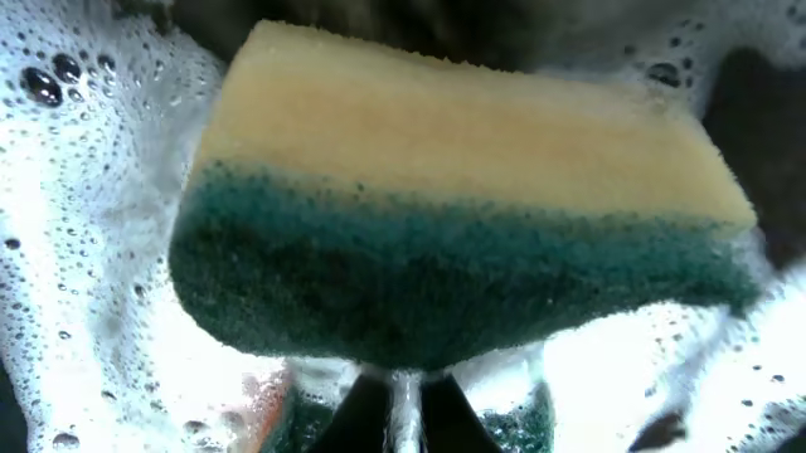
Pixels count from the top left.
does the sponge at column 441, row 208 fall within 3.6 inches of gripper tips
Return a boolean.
true
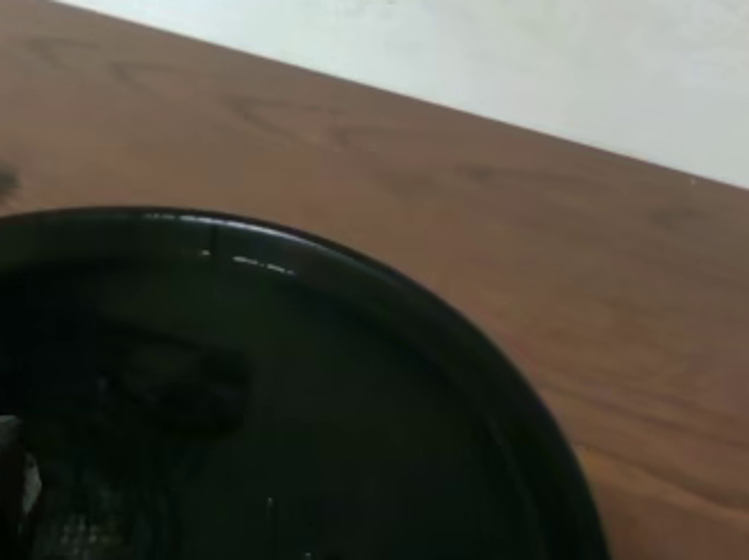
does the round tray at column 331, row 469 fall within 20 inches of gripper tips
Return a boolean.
true
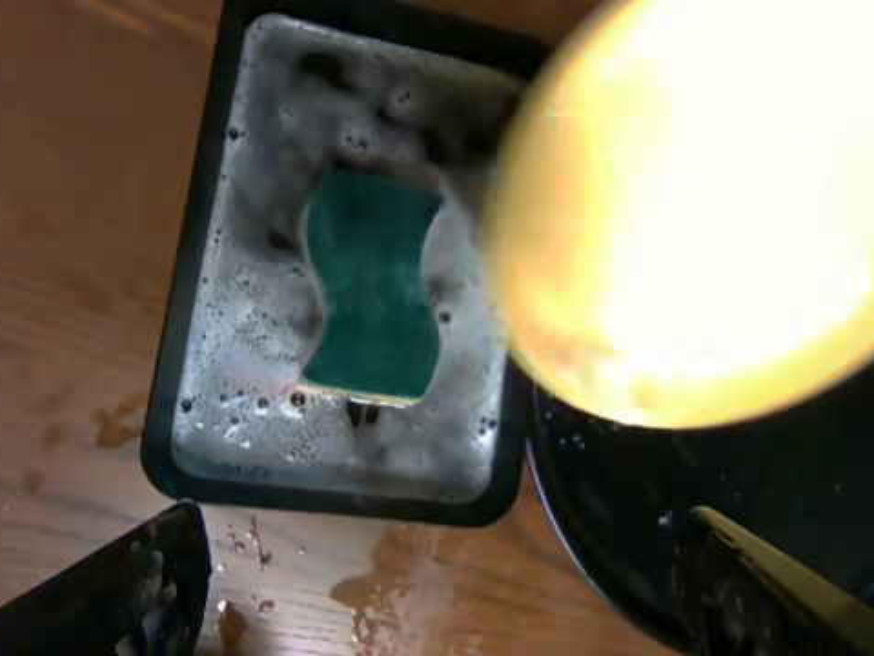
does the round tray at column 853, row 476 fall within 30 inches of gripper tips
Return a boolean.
true
